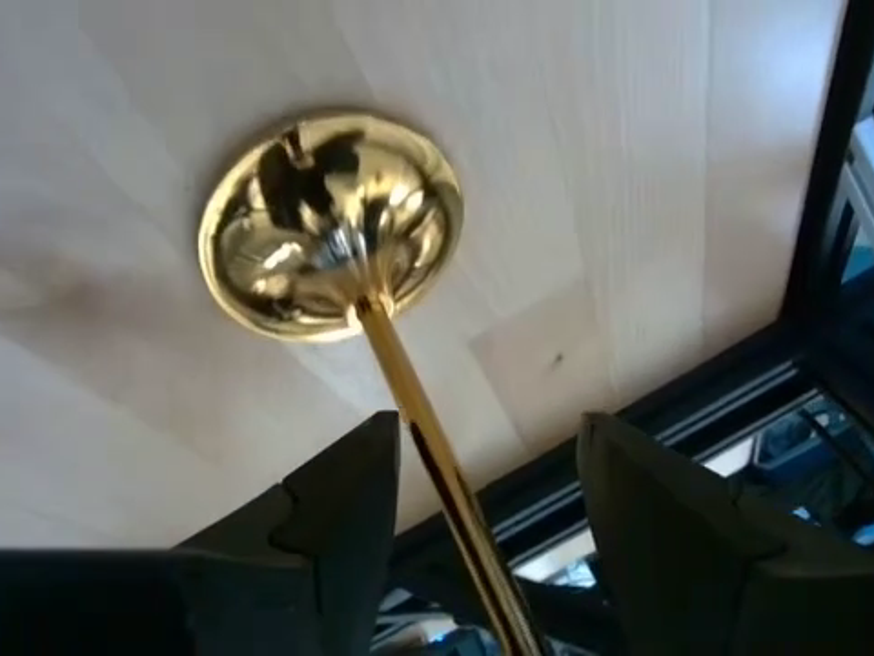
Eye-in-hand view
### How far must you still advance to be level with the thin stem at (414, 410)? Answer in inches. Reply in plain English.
The thin stem at (414, 410) is 0.8 in ahead.

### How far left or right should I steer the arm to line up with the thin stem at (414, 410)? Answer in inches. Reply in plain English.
Estimate: 0.6 in to the left.

